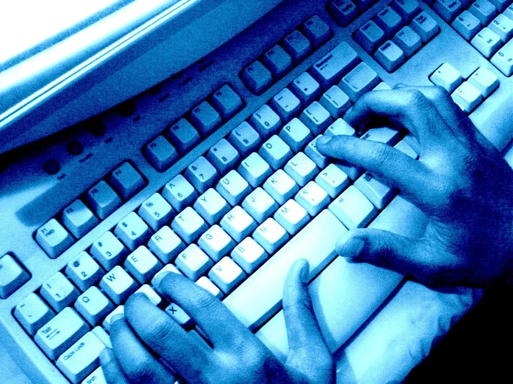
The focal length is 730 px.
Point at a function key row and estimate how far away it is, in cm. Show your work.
Location: (89, 211)
Edges: (41, 247), (138, 172)
Apparent span = √((138 - 41)² + (247 - 172)²) = 123 px
Real span ≈ 7.2 cm
Depth = focal length × real span / apparent span = 730 × 7.2 / 123 = 42.7 cm
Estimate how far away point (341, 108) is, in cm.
46.5
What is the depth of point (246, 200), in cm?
44.1
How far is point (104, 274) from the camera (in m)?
0.426
